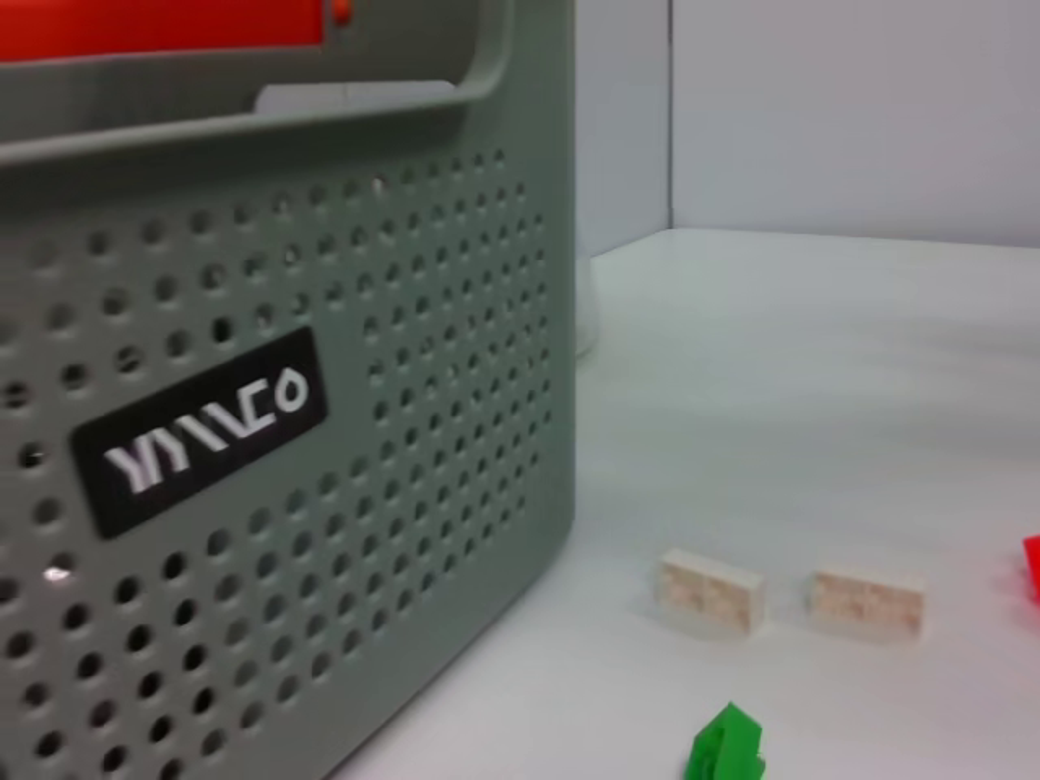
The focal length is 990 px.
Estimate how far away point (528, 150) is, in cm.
27.3
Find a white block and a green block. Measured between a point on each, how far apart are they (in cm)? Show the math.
White block: pixel (717, 592), depth ≈ 30.0 cm
Green block: pixel (723, 754), depth ≈ 22.4 cm
Offset across the image ≈ 2.6 cm
Depth offset = 30.0 − 22.4 = 7.6 cm
Straight-line distance = √(offset across the image² + depth offset²) = √(2.6² + 7.6²) = 8.0 cm
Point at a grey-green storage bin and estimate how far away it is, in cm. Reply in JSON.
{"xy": [286, 332], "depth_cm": 20.1}
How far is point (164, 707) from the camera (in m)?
0.19
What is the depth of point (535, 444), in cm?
29.8
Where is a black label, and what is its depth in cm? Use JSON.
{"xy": [147, 455], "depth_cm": 17.7}
